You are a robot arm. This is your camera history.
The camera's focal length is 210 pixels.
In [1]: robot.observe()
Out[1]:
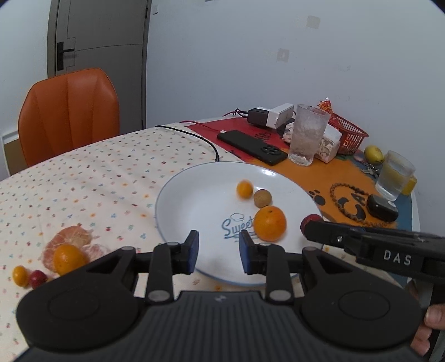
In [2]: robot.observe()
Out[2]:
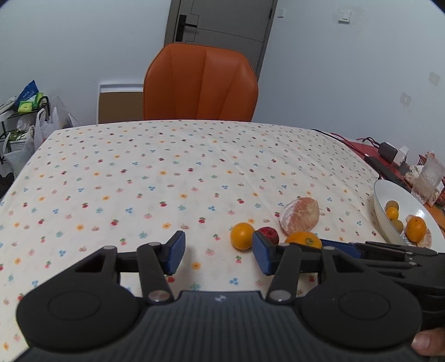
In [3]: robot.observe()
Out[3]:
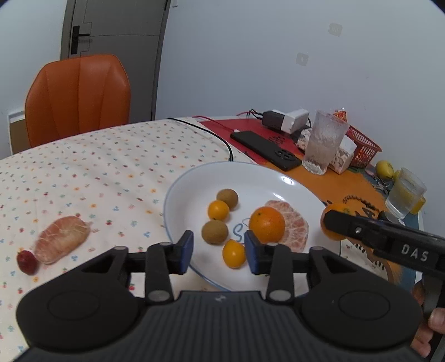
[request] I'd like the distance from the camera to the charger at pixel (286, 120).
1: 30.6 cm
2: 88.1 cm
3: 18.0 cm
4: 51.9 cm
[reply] 4: 51.9 cm
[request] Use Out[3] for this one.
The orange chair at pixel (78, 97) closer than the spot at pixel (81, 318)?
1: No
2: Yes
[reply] 1: No
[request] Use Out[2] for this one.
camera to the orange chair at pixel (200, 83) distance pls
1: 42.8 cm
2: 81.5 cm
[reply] 2: 81.5 cm
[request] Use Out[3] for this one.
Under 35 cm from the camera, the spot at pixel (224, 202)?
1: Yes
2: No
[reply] 1: Yes
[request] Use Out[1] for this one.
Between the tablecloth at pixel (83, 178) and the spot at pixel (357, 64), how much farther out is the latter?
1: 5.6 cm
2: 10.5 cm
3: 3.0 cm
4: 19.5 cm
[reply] 4: 19.5 cm
